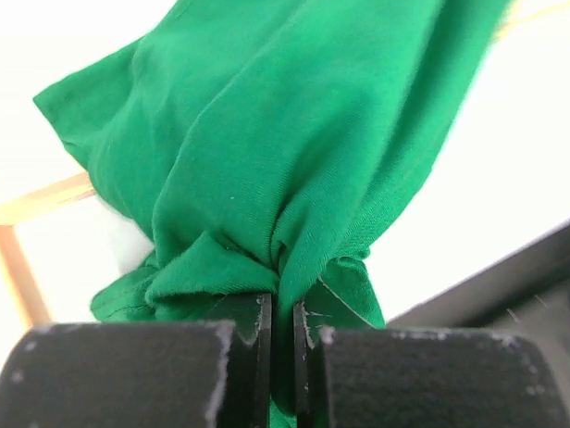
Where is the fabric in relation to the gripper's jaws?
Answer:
The green fabric is pinched between the two dark jaws of the gripper.
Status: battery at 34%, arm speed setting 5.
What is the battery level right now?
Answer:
The battery is at 34%.
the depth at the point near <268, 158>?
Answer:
Roughly 11.3 centimetres
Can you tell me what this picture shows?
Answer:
A gripper with two dark jaws is holding a bunched-up piece of green cloth above a bright white surface with some tan strips on it.
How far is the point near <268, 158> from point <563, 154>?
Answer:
Roughly 27.3 centimetres
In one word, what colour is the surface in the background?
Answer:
White
